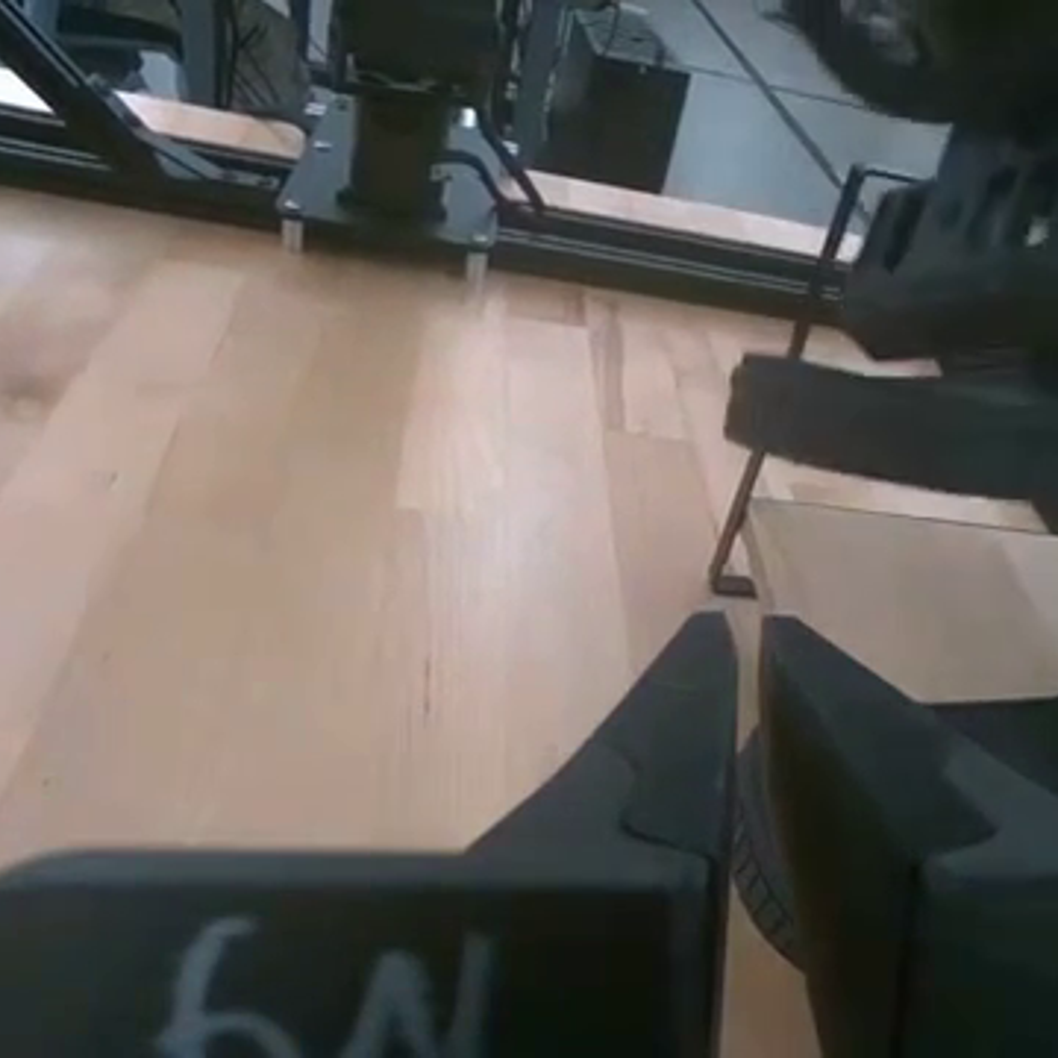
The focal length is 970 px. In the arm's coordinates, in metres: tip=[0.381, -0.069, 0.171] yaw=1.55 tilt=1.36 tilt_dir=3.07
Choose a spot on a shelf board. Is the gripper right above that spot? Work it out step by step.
Shelf board: at (947, 574)
Spot straight below the gripper: below the picture
Gap right in the picture ≈ 0.135 m
Gap up in the picture ≈ 0.224 m
Picture right, in the arm's axes = (cos(yaw), sin(yaw)) = (cos(1.55), sin(1.55)) = (0.021, 1.000)
Picture up, in the arm's axes = (-sin(yaw), cos(yaw)) = (-1.000, 0.021)
Move = gap right × picture right + gap up × picture up = 0.135 × (0.021, 1.000) + 0.224 × (-1.000, 0.021) = (-0.221, 0.140) m
New position = tip + move = (0.381, -0.069) + (-0.221, 0.140) = (0.160, 0.071) m
Length of the move = √((-0.221)² + 0.140²) = 0.262 m
Lined up (within 0.02 m)? 0.262 ≥ 0.02, so no
